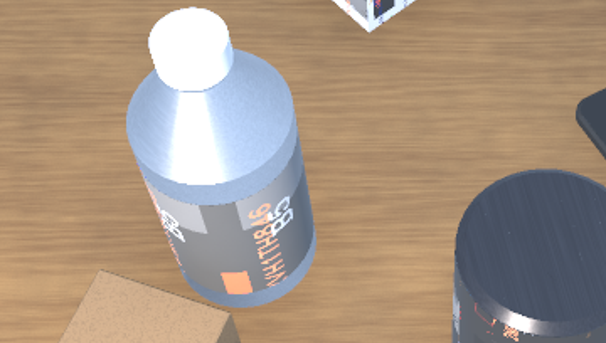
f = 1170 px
<question>What's the 3D distance the bottle located at (x=223, y=162) to the spot at pixel (x=372, y=138)?
Options: 26.8 cm | 44.9 cm | 16.0 cm | 9.5 cm</question>
<answer>16.0 cm</answer>
<question>Would you say the spot at pixel (x=372, y=138) or the can located at (x=542, y=295) is farther from the camera?
Options: the spot at pixel (x=372, y=138) | the can located at (x=542, y=295)</question>
<answer>the spot at pixel (x=372, y=138)</answer>
<question>Less than 26 cm between the lens and the bottle located at (x=223, y=162)?
Options: Yes | No</question>
<answer>No</answer>
<question>Compare the spot at pixel (x=229, y=325) with the spot at pixel (x=78, y=214): which one is closer to the camera?
Options: the spot at pixel (x=78, y=214) | the spot at pixel (x=229, y=325)</question>
<answer>the spot at pixel (x=229, y=325)</answer>
<question>If you stretched a string from the spot at pixel (x=431, y=88) straight to the can located at (x=542, y=295), how long would it be?
Options: 45.8 cm | 98.6 cm | 21.2 cm</question>
<answer>21.2 cm</answer>
